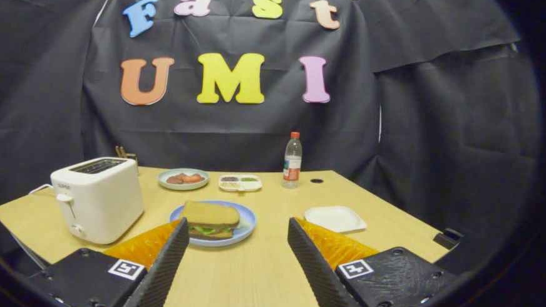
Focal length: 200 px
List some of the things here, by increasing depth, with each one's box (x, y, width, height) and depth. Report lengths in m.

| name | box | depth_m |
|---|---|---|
| white toaster | [50, 157, 94, 87] | 0.269 |
| sandwich | [180, 201, 60, 39] | 0.369 |
| blue plate | [169, 200, 87, 47] | 0.410 |
| white divided sauce dish | [305, 206, 62, 27] | 0.417 |
| plastic bottle | [283, 132, 19, 57] | 0.698 |
| white divided sauce dish | [218, 174, 44, 18] | 0.723 |
| orange letter | [121, 58, 54, 47] | 0.984 |
| yellow letter | [197, 53, 67, 51] | 1.056 |
| pink letter | [299, 56, 31, 47] | 1.071 |

